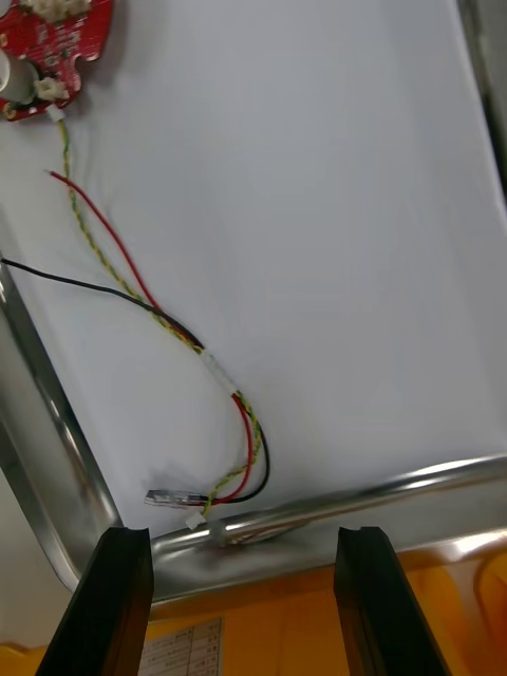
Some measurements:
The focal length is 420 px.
| more distant of the spot at pixel (119, 341) / the spot at pixel (55, 658) | spot at pixel (119, 341) |
| measured depth of the spot at pixel (208, 158) (cm) | 17.1 |
| the spot at pixel (210, 484) or the spot at pixel (437, 339) farther away | spot at pixel (210, 484) |
| the spot at pixel (271, 594) range from camera (cm) | 18.5 |
| 3D dist the spot at pixel (179, 453) to the spot at pixel (437, 339) (cm) | 13.1 |
